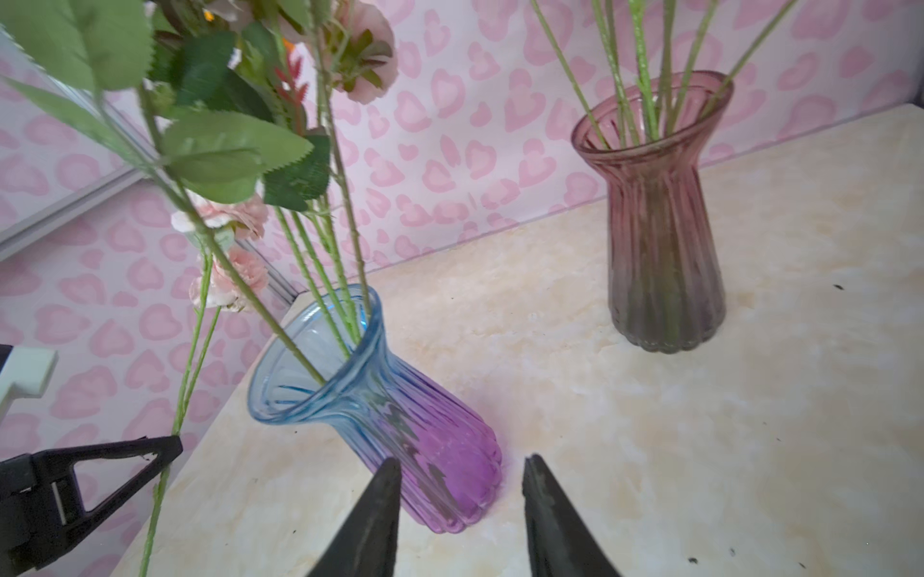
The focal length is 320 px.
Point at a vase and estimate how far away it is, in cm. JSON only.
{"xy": [392, 413], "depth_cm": 22.0}
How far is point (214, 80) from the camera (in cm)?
14.9
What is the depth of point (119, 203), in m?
0.637
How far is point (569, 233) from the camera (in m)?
0.516
